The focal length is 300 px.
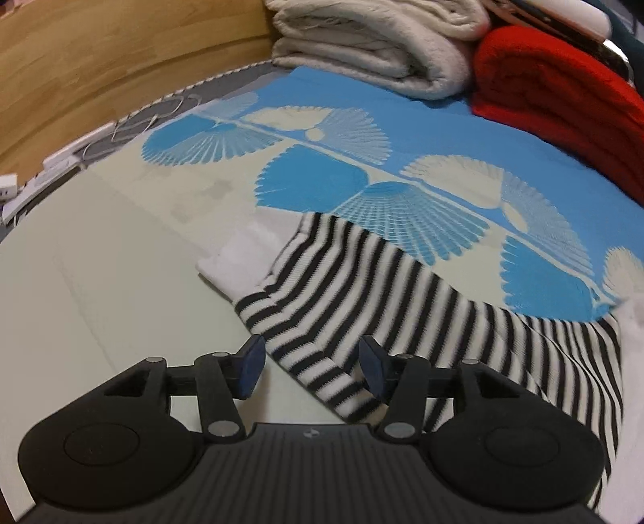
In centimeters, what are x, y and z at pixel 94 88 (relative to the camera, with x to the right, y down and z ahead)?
(-52.2, -43.2, 46.1)

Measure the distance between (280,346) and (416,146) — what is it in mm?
358

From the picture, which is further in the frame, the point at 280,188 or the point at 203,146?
the point at 203,146

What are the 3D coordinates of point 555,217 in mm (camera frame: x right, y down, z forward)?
(328, -74, 308)

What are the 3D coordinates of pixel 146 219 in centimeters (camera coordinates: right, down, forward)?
(-20.2, -6.1, 31.4)

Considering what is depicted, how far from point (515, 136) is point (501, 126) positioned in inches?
1.65

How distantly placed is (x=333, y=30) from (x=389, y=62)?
7.19 inches

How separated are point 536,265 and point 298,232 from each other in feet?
0.83

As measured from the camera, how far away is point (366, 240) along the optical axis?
242 millimetres

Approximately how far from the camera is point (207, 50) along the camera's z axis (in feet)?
2.02

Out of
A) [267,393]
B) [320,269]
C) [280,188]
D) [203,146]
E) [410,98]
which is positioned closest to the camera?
[267,393]

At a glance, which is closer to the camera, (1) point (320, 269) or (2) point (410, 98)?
(1) point (320, 269)

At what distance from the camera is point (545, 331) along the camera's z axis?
0.20 meters

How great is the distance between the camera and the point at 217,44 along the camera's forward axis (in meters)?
0.62

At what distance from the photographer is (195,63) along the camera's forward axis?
2.011 feet

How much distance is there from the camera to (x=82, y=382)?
18.6cm

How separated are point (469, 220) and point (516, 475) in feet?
1.01

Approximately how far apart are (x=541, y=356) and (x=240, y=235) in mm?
291

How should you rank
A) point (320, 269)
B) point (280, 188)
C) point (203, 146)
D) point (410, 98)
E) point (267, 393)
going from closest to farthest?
point (267, 393), point (320, 269), point (280, 188), point (203, 146), point (410, 98)

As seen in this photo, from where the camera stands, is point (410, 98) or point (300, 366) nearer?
point (300, 366)

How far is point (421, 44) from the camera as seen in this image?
457mm

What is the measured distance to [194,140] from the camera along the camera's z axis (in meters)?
0.44

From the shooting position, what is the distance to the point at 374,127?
44.4cm
